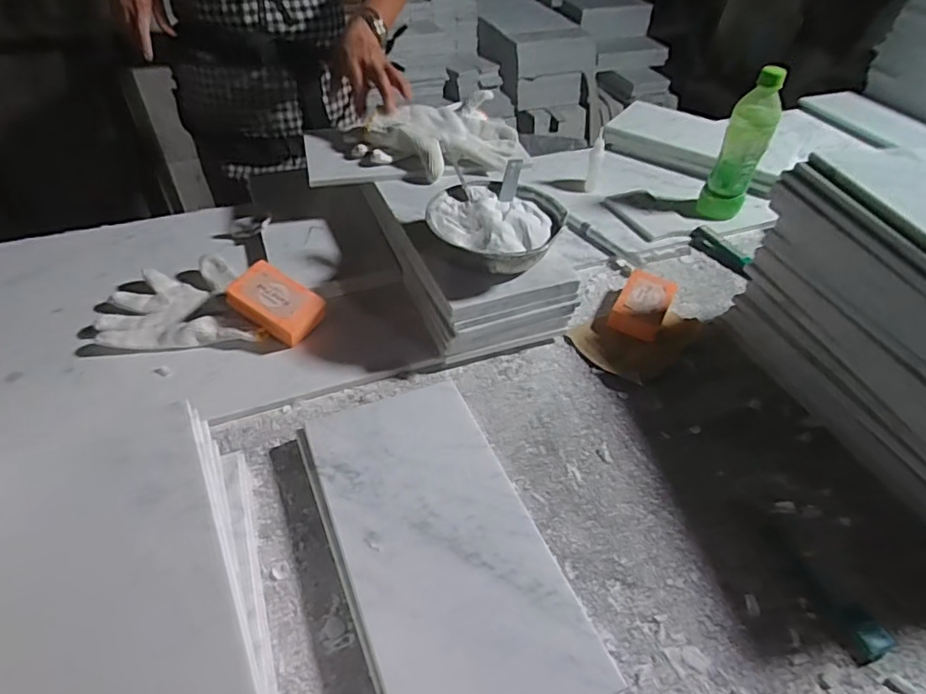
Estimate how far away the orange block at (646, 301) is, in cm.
68.8
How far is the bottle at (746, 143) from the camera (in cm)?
80.3
